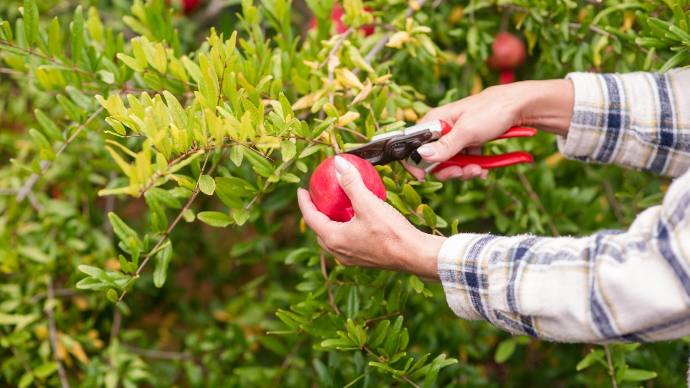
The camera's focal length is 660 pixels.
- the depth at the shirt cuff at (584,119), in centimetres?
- 76.0 centimetres
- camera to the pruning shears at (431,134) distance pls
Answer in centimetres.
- 70.6 centimetres
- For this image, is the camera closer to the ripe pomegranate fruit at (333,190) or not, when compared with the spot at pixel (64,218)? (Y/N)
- Y
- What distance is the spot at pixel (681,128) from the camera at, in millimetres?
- 736 millimetres
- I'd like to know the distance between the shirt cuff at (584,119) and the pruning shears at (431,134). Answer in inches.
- 7.5 inches
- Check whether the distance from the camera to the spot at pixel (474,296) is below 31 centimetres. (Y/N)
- N
